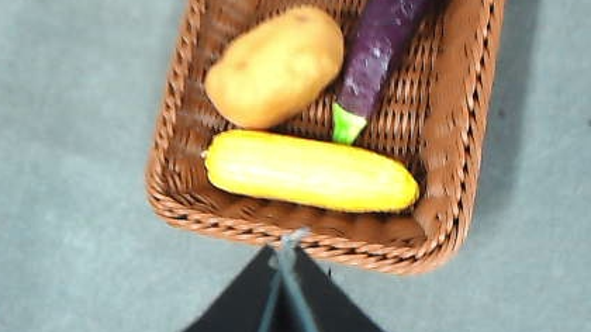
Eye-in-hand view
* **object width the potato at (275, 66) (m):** 0.059
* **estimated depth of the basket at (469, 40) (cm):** 37.4
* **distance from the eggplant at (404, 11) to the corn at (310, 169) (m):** 0.116
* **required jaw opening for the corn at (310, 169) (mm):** 40
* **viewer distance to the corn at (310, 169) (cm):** 38.0
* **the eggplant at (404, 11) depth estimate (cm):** 39.6
